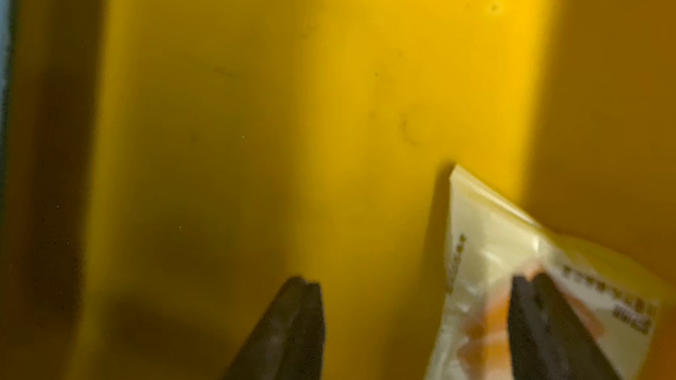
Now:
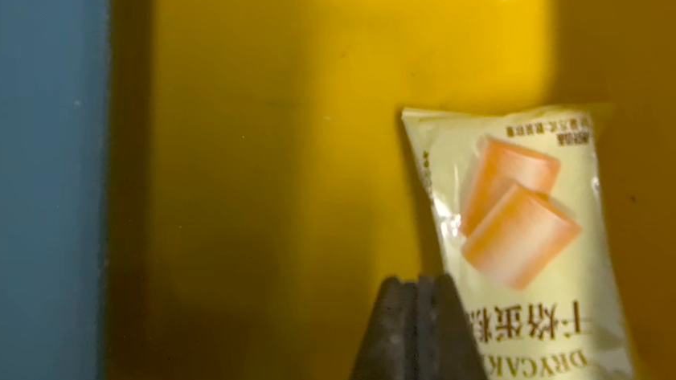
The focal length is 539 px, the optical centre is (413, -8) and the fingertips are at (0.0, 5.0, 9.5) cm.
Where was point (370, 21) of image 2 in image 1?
[340, 5]
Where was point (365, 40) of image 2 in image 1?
[331, 25]
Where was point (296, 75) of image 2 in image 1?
[252, 46]
